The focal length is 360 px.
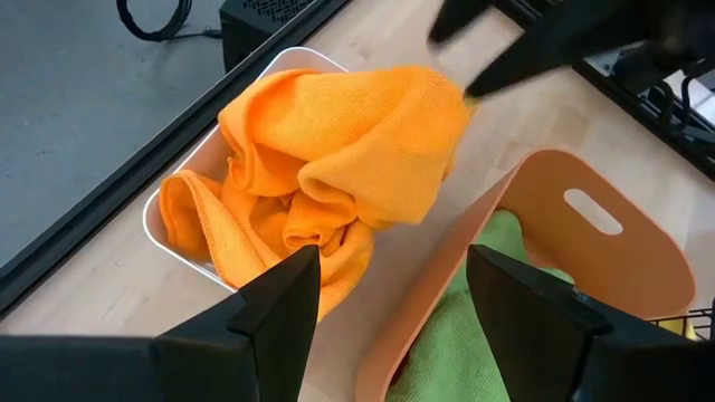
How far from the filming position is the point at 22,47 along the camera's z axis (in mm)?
1225

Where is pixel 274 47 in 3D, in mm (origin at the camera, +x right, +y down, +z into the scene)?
(-91, -166, 379)

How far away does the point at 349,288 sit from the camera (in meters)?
0.252

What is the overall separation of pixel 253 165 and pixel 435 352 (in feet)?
0.616

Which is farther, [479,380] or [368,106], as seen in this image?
[479,380]

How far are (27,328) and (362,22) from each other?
43.0 centimetres

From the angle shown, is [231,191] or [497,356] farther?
[231,191]

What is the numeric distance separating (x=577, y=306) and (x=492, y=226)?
30.3 cm

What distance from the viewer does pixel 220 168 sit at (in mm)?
266

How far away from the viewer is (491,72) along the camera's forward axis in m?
0.155

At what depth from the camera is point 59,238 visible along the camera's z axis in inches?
10.49

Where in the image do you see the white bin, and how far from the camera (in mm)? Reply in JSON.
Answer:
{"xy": [153, 221], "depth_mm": 232}

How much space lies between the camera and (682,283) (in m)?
0.297

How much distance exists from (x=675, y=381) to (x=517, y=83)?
136mm

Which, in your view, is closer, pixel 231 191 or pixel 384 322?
pixel 231 191

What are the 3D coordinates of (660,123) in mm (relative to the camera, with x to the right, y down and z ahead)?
(430, -118, 512)

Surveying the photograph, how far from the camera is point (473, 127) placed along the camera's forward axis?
0.435 m

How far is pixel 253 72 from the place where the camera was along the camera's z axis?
1.183ft
